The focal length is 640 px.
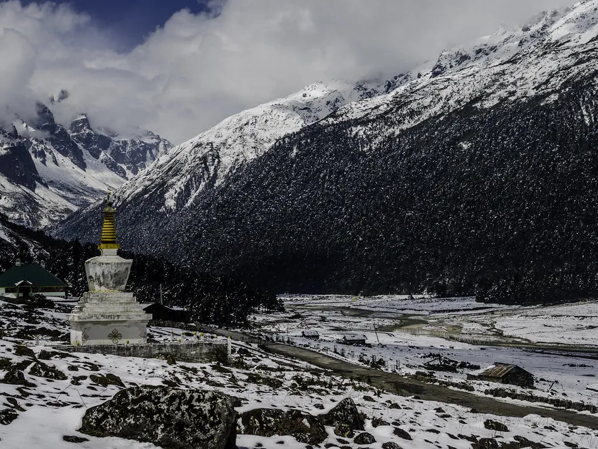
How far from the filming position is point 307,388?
1206 inches

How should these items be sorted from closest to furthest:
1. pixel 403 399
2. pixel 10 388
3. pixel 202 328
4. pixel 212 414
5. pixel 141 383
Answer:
pixel 212 414, pixel 10 388, pixel 141 383, pixel 403 399, pixel 202 328

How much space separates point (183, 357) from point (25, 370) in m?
13.4

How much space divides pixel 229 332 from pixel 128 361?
145 ft

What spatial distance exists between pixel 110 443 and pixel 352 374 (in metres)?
35.0

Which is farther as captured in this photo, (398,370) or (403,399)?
(398,370)

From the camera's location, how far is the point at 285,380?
3328cm

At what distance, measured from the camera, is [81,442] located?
13.1 m

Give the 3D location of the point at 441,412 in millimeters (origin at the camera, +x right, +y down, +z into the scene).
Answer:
(6262, 8243, 28224)

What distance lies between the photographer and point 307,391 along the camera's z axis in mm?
28968

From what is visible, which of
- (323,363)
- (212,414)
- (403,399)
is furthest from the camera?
(323,363)

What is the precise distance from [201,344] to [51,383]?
1511 centimetres

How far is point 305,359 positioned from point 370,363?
21.1 ft

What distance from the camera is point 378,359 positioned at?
68.6m

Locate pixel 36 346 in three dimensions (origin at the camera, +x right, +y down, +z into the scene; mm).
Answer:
(-11967, 5529, 29221)

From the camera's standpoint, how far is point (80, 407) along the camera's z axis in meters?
15.8

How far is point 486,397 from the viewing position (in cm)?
4035

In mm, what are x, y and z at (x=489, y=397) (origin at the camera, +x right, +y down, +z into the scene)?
(12036, 10954, 40667)

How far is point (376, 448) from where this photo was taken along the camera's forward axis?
58.0ft

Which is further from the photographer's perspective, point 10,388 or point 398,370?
point 398,370

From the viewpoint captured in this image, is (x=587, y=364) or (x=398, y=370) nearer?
(x=398, y=370)

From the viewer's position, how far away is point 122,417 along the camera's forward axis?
13.6m

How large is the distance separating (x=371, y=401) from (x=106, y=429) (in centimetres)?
1704
